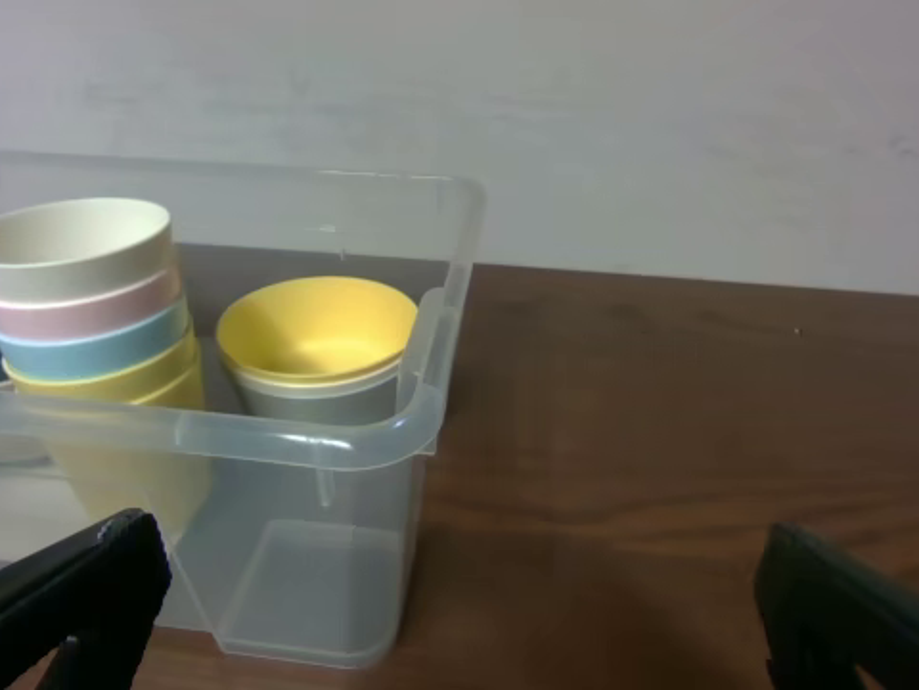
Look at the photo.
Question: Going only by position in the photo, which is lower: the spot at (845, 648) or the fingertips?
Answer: The spot at (845, 648)

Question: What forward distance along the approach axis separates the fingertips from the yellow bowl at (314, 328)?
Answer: 29.6 centimeters

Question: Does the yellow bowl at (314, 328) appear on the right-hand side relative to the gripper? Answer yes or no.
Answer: No

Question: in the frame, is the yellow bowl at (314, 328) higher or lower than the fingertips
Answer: Higher

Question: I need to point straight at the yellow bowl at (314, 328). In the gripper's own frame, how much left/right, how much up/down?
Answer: Left: 9.1 centimeters and down: 8.7 centimeters

